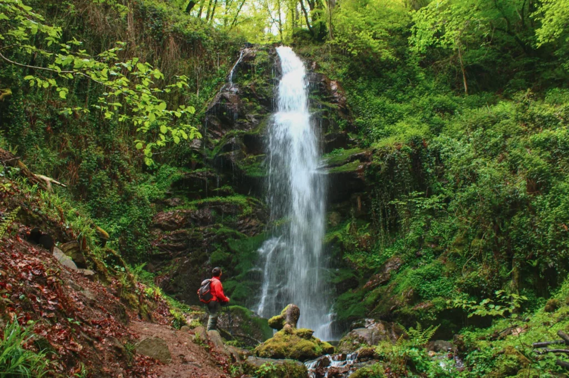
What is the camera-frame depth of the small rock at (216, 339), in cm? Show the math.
Opposite edges: (210, 330), (221, 348)
True size across the line of sight ≈ 37.1 cm
Apparent size = sqrt((221 - 210)^2 + (348 - 330)^2) = 21 px
Focal length ≈ 360 px
Depth = focal length * true size / apparent size = 360 * 37.1 / 21 = 636.0 cm
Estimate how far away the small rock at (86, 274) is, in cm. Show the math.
Opposite edges: (78, 268), (94, 277)
True size across the line of sight ≈ 25.1 cm
Apparent size = sqrt((94 - 78)^2 + (277 - 268)^2) = 18 px
Depth = focal length * true size / apparent size = 360 * 25.1 / 18 = 502.0 cm
